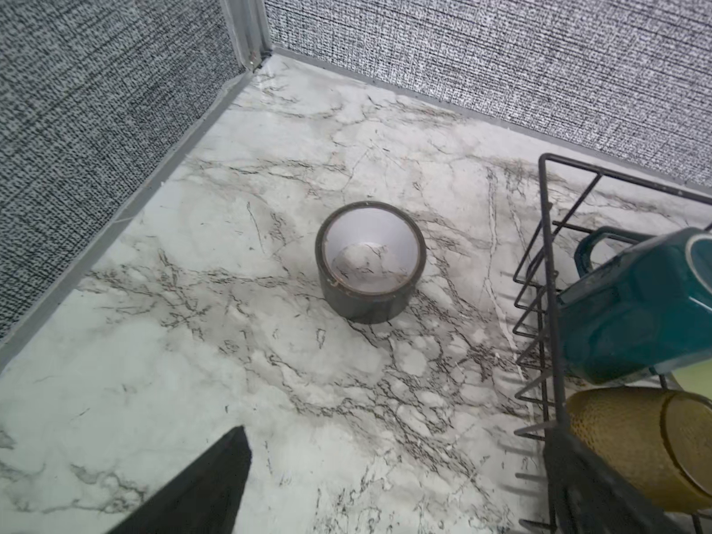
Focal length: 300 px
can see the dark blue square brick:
N
tape roll pixel:
(370, 260)
the surface at (326, 390) z-depth (cm):
25
